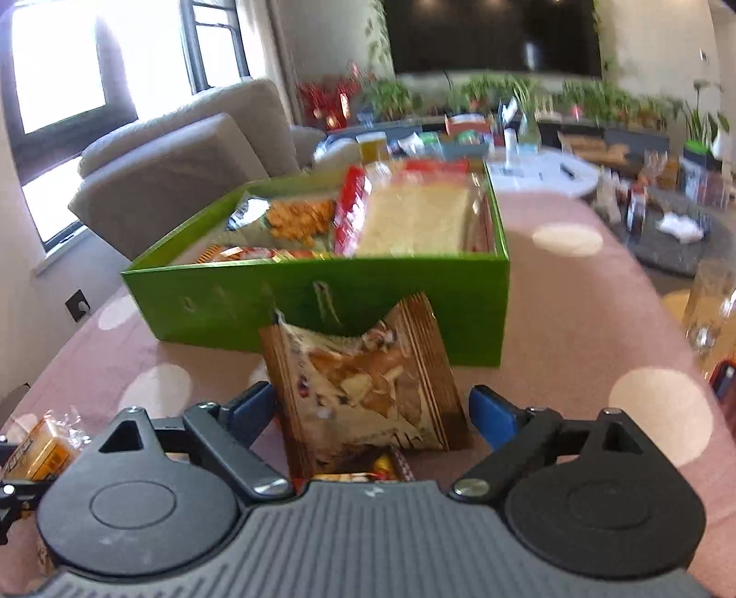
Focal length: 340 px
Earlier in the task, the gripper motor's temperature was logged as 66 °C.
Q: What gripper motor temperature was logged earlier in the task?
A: The gripper motor's temperature was logged as 66 °C.
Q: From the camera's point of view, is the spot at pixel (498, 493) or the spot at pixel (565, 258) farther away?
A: The spot at pixel (565, 258), it's more distant.
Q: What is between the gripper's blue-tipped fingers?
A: A brown and cream packet
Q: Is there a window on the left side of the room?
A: Yes, there is a window on the left side.
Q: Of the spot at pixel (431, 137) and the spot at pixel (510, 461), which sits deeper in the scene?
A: The spot at pixel (431, 137), I'd say.
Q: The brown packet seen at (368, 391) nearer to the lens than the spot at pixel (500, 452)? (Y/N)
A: N
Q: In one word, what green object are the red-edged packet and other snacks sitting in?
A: Box
